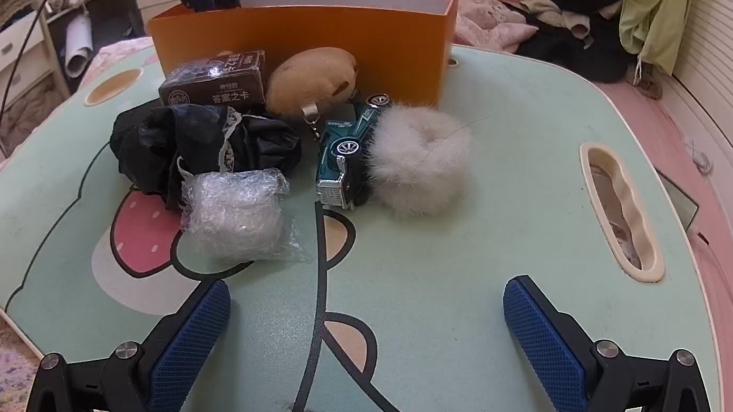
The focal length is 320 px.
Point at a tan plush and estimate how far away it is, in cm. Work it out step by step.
Pixel: (311, 83)
Edge pixels: (266, 89), (357, 73)
Size in the image = √((357 − 266)² + (89 − 73)²) = 92 px
True size ≈ 4.8 cm
Depth = focal length × true size ÷ size in the image = 320 × 4.8 ÷ 92 = 16.7 cm
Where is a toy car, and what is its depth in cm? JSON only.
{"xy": [347, 149], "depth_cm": 14.1}
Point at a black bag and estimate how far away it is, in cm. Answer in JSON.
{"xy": [193, 144], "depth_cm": 13.2}
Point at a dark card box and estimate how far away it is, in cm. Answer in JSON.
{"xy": [214, 85], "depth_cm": 15.7}
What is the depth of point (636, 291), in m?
0.105
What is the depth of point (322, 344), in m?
0.109
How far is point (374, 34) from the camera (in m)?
0.174
